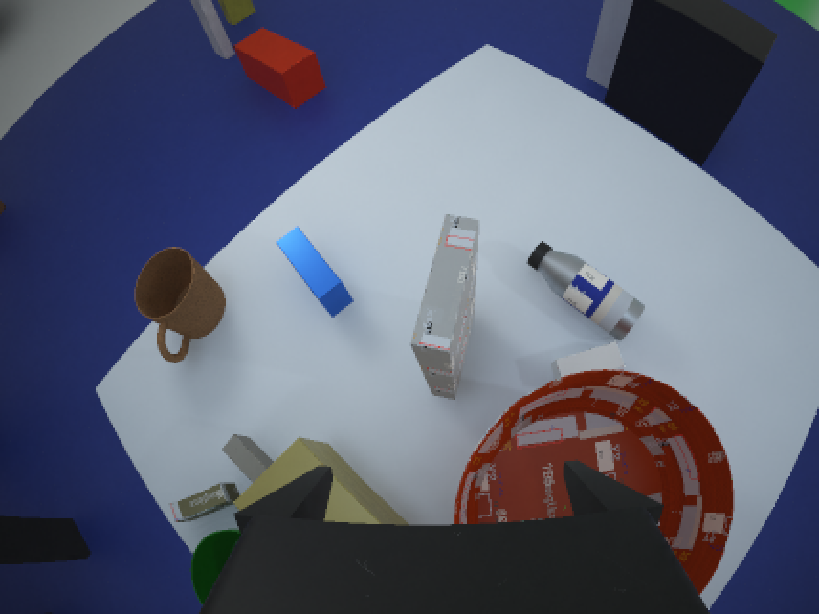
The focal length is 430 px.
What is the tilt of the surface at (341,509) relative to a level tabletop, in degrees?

0 degrees.

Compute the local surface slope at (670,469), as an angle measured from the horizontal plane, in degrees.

68 degrees.

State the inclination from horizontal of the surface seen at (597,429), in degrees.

0 degrees.

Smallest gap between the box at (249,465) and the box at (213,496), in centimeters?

2.9cm.

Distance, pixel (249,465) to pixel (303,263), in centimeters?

21.4cm.

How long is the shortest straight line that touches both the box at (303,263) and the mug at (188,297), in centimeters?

9.2cm.

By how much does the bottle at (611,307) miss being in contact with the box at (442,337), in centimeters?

7.6cm.

